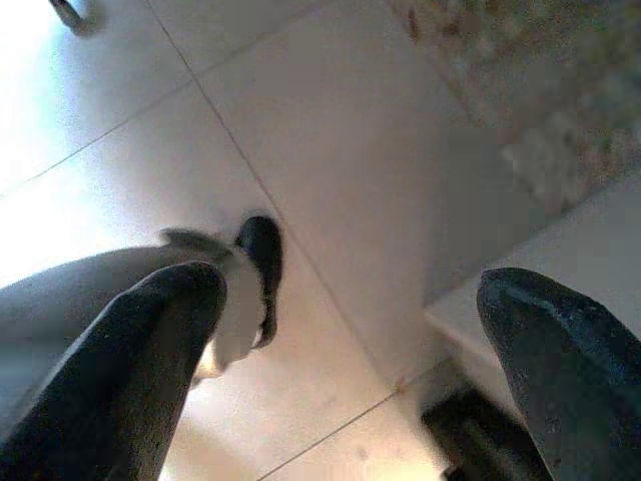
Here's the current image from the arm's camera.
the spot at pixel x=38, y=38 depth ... 632 millimetres
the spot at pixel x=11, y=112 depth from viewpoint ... 634 millimetres
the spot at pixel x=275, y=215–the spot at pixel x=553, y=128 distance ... 459 millimetres
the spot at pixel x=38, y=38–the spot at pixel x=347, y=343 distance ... 689 millimetres
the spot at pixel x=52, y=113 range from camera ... 635 millimetres
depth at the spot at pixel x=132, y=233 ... 634 millimetres
